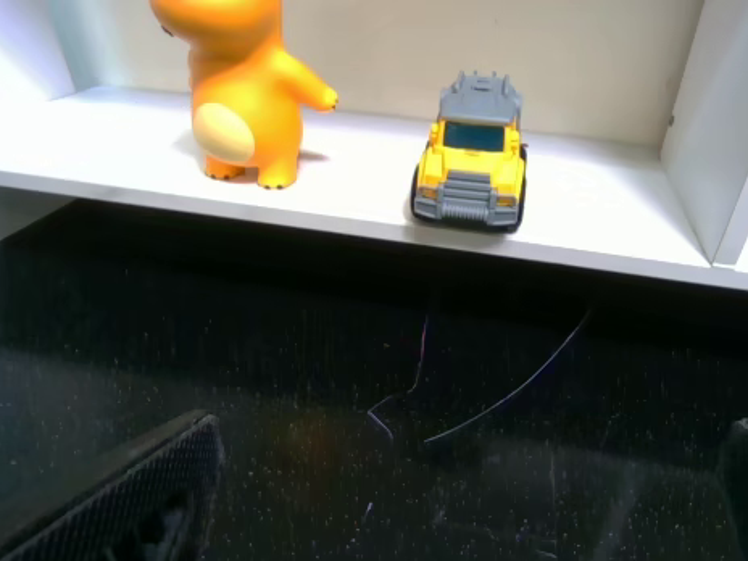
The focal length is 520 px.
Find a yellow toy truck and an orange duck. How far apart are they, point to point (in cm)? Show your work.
Yellow toy truck: pixel (476, 149), depth: about 27.8 cm
Orange duck: pixel (242, 81), depth: about 29.7 cm
Difference across the image: about 13.9 cm
Depth difference = 29.7 - 27.8 = 1.9 cm
Distance = sqrt(difference across the image^2 + depth difference^2) = sqrt(13.9^2 + 1.9^2) = 14.0 cm
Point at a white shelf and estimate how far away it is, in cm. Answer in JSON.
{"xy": [615, 224], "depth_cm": 32.1}
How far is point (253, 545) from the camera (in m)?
0.237
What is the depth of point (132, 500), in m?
0.075
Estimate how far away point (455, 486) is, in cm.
27.0
